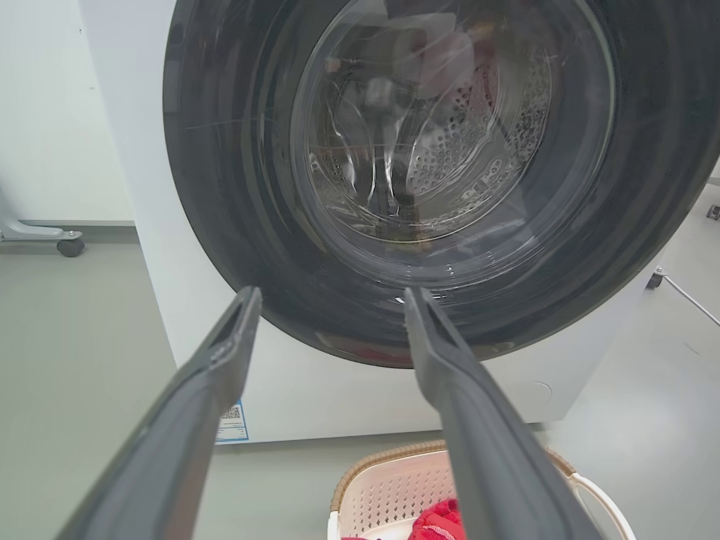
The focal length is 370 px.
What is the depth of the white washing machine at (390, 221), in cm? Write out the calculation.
True span ≈ 53.7 cm
Edge pixels: (136, 221), (681, 221)
Span in pixels = 681 - 136 = 545 px
Depth = focal length × true span / span in pixels = 370 × 53.7 / 545 = 36.5 cm
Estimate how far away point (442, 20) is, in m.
0.284
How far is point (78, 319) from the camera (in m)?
0.769
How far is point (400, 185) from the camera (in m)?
0.389
